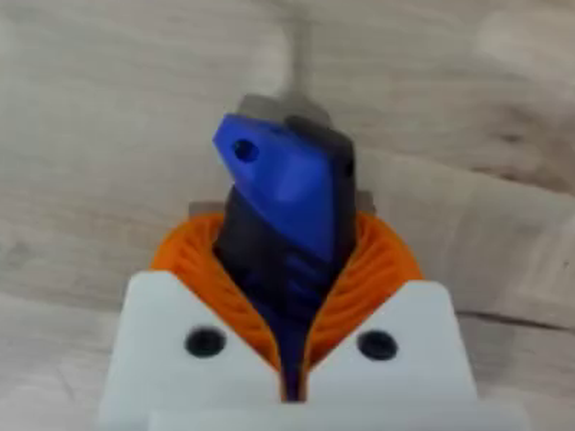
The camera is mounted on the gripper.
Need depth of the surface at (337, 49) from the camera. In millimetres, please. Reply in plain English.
The surface at (337, 49) lies at roughly 175 millimeters from the camera.
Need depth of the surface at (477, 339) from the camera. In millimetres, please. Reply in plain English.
The surface at (477, 339) lies at roughly 226 millimeters from the camera.
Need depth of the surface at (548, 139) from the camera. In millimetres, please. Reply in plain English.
The surface at (548, 139) lies at roughly 191 millimeters from the camera.
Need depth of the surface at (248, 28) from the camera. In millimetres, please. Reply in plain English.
The surface at (248, 28) lies at roughly 171 millimeters from the camera.
